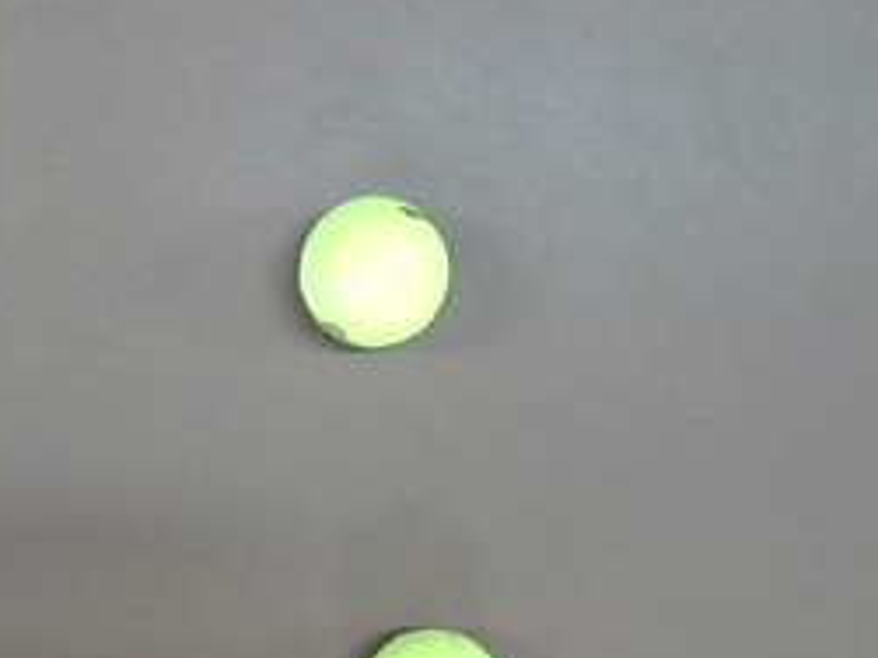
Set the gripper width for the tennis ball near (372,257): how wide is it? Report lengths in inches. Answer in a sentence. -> To grasp the tennis ball near (372,257), the gripper must open about 2.6 inches.
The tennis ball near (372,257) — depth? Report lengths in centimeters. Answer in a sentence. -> In camera coordinates, the tennis ball near (372,257) has a depth of 58.4 centimeters.
